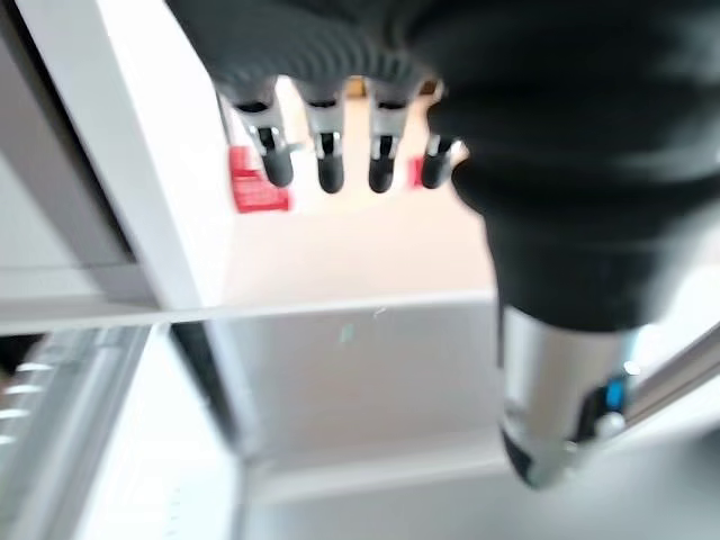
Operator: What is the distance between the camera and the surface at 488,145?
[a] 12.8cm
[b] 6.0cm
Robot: b
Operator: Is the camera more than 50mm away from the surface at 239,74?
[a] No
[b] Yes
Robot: b
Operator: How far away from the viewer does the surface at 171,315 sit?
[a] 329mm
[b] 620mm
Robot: a
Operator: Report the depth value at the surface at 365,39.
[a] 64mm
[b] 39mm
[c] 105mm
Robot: a
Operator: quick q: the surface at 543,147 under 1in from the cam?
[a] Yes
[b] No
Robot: b
